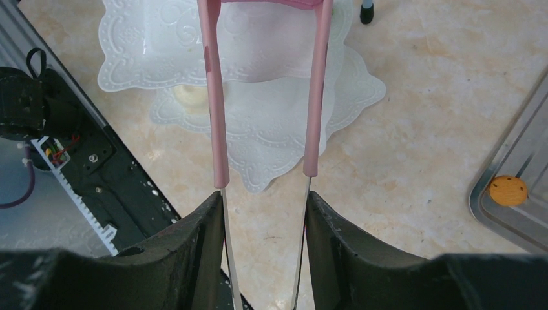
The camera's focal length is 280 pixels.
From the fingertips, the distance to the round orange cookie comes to 0.389 m.
